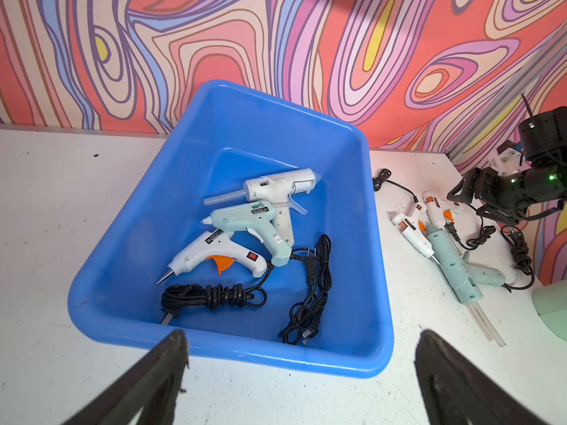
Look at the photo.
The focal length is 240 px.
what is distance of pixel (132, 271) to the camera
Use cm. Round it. Looks like 27 cm.
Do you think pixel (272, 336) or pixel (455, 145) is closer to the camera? Pixel (272, 336) is closer to the camera.
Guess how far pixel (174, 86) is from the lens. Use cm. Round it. Maybe 46 cm.
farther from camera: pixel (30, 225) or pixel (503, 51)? Pixel (503, 51), I'd say.
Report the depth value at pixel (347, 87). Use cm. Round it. 53 cm or so.
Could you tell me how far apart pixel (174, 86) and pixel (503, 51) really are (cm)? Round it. About 76 cm.
